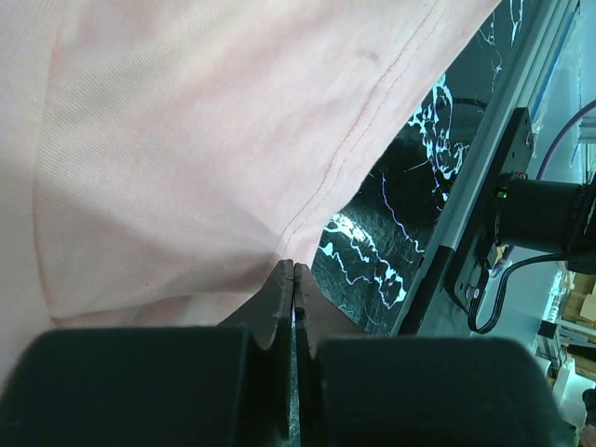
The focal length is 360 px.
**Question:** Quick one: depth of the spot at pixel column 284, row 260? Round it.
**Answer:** 15 cm.

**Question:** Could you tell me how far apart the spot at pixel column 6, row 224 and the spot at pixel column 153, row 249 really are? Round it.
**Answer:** 4 cm.

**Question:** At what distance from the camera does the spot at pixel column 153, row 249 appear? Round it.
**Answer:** 11 cm.

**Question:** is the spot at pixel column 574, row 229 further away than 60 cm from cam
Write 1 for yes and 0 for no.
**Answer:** 0

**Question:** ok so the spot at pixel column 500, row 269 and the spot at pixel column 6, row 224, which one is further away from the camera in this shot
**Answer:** The spot at pixel column 500, row 269.

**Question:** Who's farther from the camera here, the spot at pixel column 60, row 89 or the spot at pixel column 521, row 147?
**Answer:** The spot at pixel column 521, row 147.

